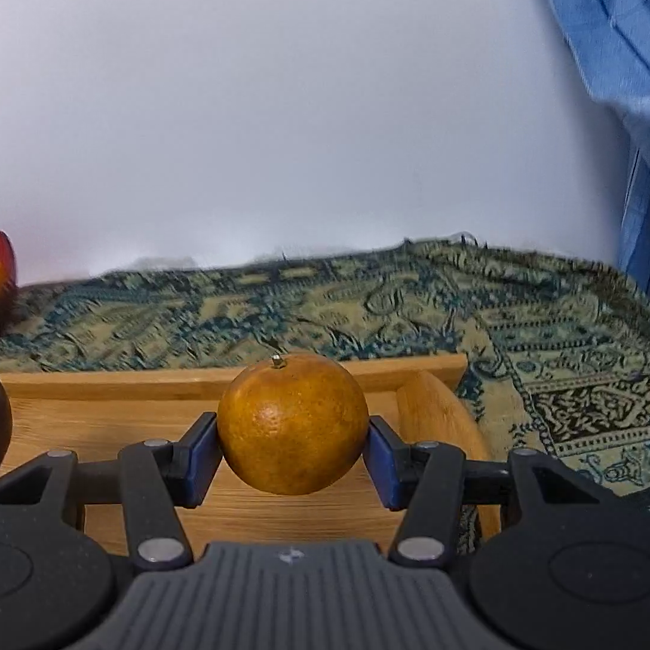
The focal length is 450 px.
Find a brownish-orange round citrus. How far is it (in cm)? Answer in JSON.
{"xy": [293, 417], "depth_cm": 12.0}
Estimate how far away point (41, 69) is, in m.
0.445
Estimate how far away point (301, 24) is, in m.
0.416
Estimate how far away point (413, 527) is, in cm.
6.4
